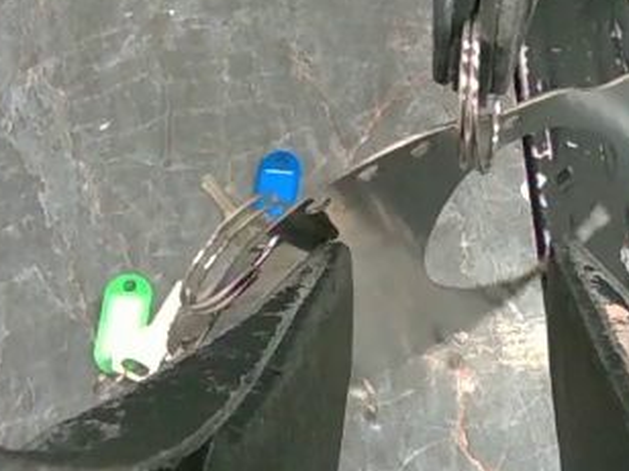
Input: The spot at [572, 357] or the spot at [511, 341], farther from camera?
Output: the spot at [511, 341]
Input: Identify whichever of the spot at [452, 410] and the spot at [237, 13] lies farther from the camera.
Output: the spot at [237, 13]
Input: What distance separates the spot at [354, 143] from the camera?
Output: 0.479m
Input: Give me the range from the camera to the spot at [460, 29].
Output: 0.126m
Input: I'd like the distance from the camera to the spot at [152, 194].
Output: 0.474m
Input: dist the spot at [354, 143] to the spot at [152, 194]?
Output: 0.108m
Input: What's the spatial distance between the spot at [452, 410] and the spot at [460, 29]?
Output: 0.321m
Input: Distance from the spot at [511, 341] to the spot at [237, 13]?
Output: 0.243m
